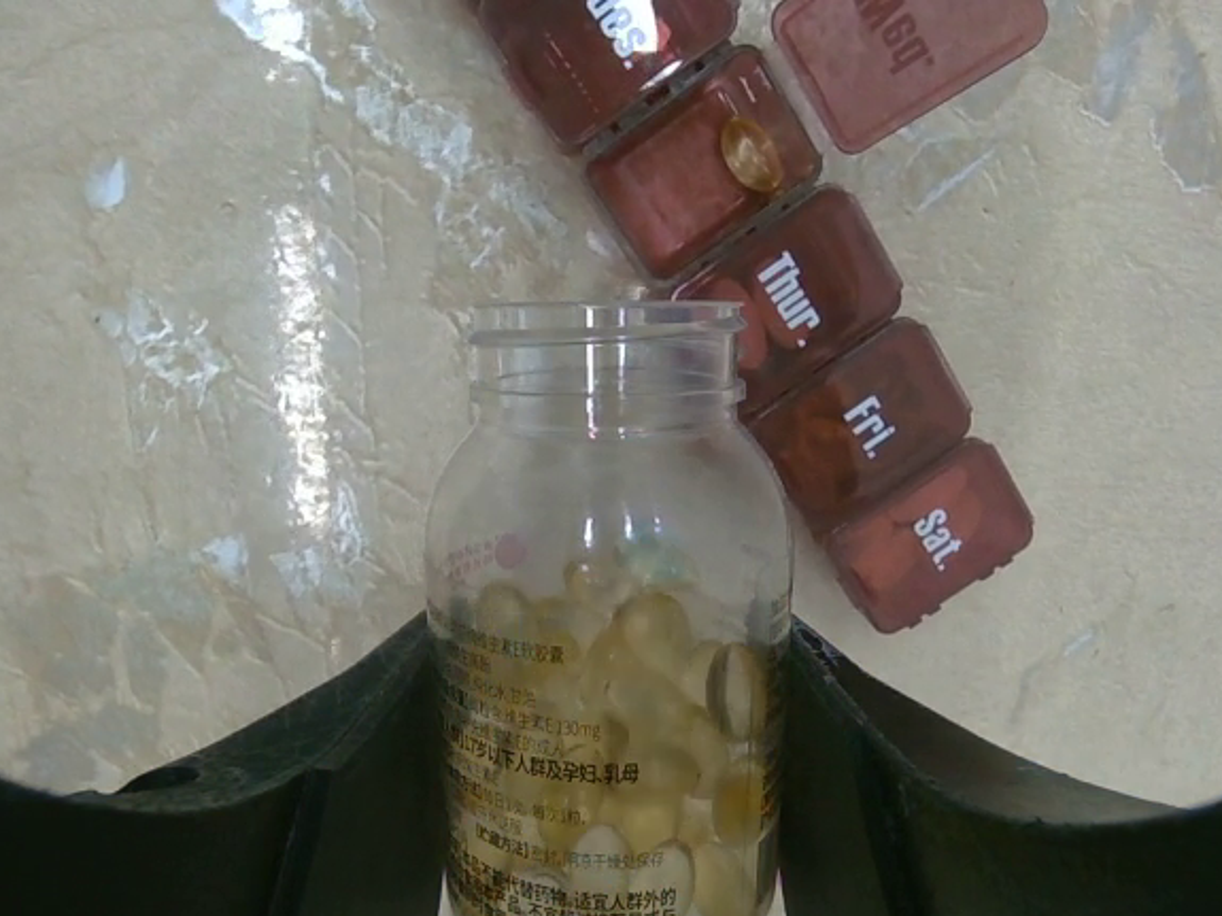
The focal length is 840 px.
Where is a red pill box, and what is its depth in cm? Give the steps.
Location: (946, 530)
Edges: (851, 595), (1014, 483)
Size in pixels = √((1014 − 851)² + (595 − 483)²) = 198 px
True size ≈ 4.0 cm
Distance = focal length × true size / size in pixels = 840 × 4.0 / 198 = 17.0 cm
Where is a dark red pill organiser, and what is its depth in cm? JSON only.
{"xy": [691, 137], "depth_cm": 14.7}
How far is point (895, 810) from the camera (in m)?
0.076
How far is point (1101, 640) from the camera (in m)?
0.206
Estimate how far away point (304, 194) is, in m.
0.164
